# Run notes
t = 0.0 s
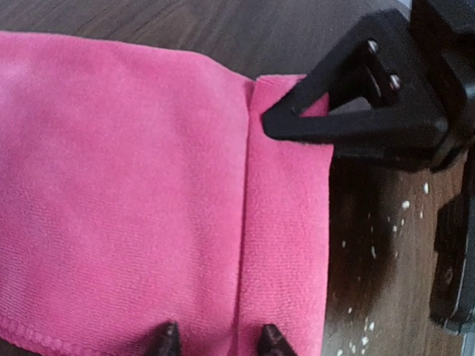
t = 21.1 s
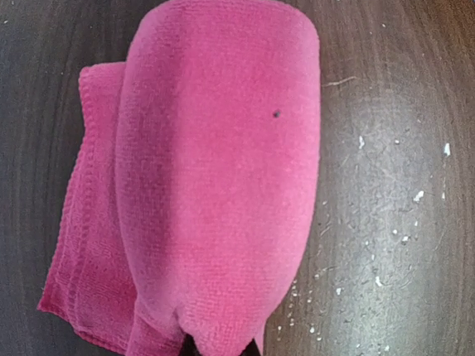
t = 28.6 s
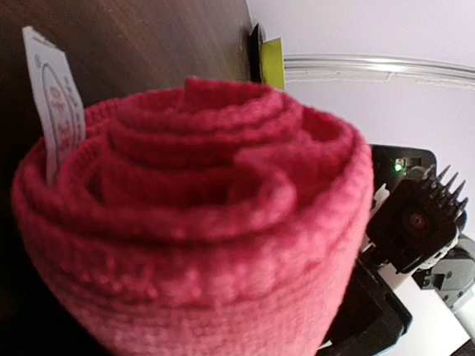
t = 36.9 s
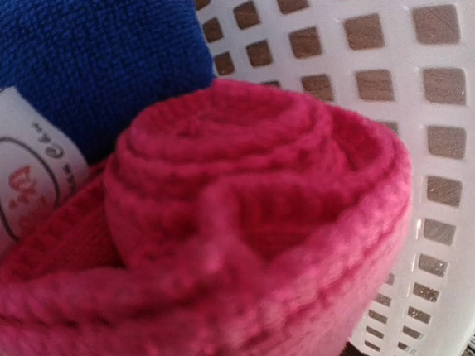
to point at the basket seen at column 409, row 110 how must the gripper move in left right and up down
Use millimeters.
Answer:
right by 34 mm and up by 83 mm
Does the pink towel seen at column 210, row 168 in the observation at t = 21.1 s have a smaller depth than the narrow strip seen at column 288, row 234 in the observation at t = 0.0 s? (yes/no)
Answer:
yes
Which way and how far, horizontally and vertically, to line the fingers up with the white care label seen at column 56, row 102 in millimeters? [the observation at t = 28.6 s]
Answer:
left by 41 mm and up by 83 mm
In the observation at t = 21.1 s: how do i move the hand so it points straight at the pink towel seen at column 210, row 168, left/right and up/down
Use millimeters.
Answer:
left by 3 mm and up by 64 mm
